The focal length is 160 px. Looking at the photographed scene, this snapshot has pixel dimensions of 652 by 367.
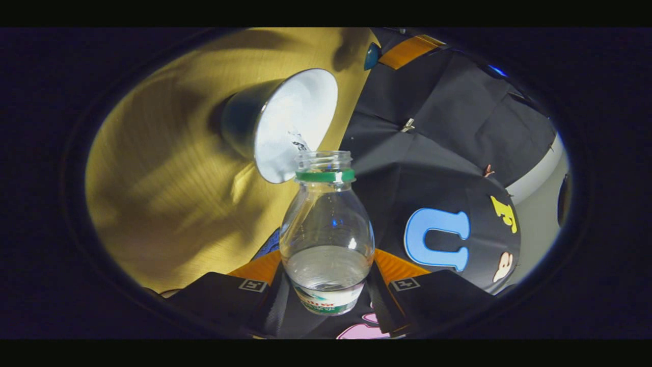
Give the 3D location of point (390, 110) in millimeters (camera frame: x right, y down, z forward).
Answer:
(305, -459, 572)

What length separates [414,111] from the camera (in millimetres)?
527

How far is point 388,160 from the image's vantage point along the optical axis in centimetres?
55.4

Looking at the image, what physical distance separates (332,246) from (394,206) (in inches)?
19.06

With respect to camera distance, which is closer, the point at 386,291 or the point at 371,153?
the point at 386,291

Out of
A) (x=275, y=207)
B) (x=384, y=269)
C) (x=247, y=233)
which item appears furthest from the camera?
(x=275, y=207)

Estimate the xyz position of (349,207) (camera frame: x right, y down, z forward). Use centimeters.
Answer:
(1.4, 0.8, 9.4)

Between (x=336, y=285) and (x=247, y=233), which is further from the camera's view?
(x=247, y=233)

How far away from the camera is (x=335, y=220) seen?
0.091 metres

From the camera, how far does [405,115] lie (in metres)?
0.548

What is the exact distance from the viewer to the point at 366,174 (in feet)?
1.893

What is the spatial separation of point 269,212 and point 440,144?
0.694 metres

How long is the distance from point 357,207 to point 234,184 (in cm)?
11.9

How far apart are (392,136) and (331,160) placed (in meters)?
0.612

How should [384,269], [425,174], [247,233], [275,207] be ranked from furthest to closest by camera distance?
1. [425,174]
2. [275,207]
3. [247,233]
4. [384,269]

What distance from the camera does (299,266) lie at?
0.299 ft

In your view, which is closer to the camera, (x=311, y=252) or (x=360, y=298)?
(x=311, y=252)

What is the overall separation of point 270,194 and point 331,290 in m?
0.180

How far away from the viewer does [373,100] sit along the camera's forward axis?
57.4 centimetres

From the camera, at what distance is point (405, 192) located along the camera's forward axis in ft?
1.667

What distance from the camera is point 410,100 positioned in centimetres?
49.7

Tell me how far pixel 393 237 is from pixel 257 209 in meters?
0.448

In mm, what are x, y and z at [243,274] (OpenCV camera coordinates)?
(-59, 63, 82)
